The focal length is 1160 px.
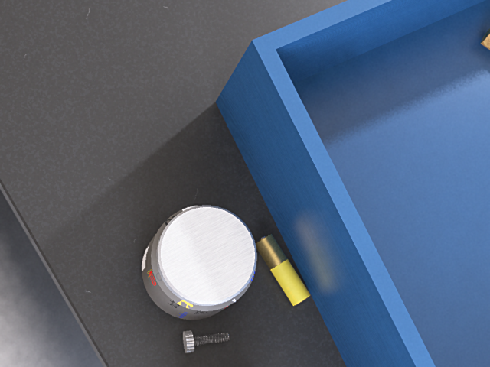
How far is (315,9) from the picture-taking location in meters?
1.108

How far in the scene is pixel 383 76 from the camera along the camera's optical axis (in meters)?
1.103

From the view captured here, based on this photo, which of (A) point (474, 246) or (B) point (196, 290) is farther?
(A) point (474, 246)

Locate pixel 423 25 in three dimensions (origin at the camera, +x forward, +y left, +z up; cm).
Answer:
(111.3, -17.0, 15.1)

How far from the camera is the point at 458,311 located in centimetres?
106.7

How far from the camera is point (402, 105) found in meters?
1.100

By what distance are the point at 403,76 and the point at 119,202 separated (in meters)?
0.298

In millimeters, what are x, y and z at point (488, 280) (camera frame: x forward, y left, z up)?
(1079, -225, -90)

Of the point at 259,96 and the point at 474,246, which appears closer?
the point at 259,96

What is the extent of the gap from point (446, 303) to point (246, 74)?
0.293 meters

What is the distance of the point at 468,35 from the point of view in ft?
3.707

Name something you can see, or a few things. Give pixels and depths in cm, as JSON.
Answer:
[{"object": "bolt", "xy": [201, 339], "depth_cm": 100.6}]

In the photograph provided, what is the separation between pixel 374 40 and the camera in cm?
107.0

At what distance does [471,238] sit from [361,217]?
0.351ft

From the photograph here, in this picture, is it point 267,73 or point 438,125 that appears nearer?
point 267,73

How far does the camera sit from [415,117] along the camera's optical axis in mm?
1100

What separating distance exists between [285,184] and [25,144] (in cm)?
23.4

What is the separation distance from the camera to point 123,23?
1.068 metres
